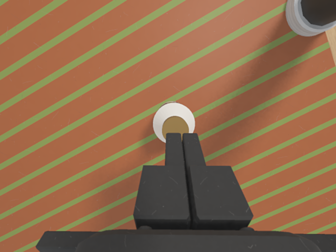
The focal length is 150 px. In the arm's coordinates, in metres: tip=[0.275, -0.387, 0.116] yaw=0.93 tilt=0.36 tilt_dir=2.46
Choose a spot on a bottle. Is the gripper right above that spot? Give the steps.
Bottle: at (174, 121)
Where the gripper would land: (177, 130)
Error right in the picture ~ -0.004 m
Error up in the picture ~ 0.010 m
Picture right, in the arm's axes = (cos(yaw), sin(yaw)) = (cos(0.93), sin(0.93)) = (0.598, 0.802)
Picture up, in the arm's axes = (-sin(yaw), cos(yaw)) = (-0.802, 0.598)
Move = error right * picture right + error up * picture up = -0.004 * (0.598, 0.802) + 0.010 * (-0.802, 0.598) = (-0.010, 0.003) m
New position = tip + move = (0.275, -0.387) + (-0.010, 0.003) = (0.265, -0.384) m
Length of the move = sqrt((-0.010)**2 + 0.003**2) = 0.010 m
Lined up (within 0.02 m)? 0.010 < 0.02, so yes
